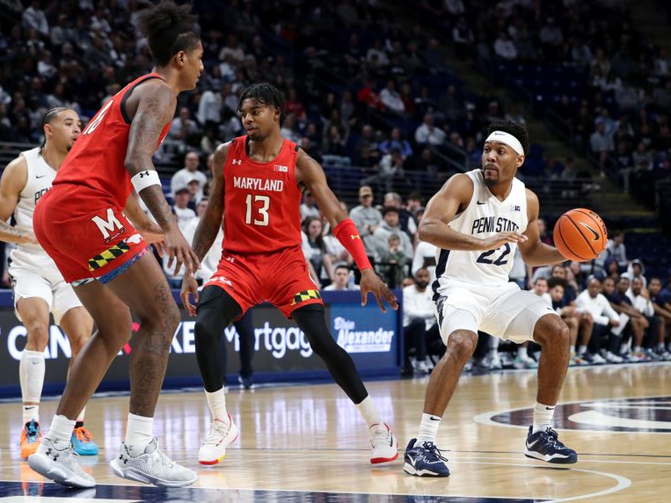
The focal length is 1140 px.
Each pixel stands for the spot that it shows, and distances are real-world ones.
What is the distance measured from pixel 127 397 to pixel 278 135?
6116 millimetres

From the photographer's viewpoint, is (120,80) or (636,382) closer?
(636,382)

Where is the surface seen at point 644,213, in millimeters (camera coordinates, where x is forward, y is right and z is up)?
(24487, 6627, 821)

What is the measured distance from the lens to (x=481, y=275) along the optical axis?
6.76m

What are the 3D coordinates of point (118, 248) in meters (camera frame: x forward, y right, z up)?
(5.25, -1.00, 0.01)

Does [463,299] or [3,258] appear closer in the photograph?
[463,299]

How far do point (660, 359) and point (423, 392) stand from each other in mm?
7717

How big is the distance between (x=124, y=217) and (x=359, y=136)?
628 inches

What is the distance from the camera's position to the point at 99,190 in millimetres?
5329

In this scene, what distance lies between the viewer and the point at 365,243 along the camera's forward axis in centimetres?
1596

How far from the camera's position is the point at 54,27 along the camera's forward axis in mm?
18691

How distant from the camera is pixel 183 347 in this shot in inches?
514

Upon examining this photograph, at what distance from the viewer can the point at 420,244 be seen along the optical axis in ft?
52.3

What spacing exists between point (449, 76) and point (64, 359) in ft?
53.2

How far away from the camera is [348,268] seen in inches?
591

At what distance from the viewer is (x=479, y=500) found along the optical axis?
15.8 ft

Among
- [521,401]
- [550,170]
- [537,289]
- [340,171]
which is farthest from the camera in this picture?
[550,170]

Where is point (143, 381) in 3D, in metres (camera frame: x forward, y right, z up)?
(5.27, -0.89, -0.60)

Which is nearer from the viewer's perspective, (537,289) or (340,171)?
(537,289)

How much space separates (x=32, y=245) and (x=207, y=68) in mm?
13699

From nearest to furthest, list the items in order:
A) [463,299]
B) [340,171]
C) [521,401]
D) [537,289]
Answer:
[463,299] < [521,401] < [537,289] < [340,171]

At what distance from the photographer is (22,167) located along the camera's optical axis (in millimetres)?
7366

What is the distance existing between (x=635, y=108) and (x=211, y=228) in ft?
72.1
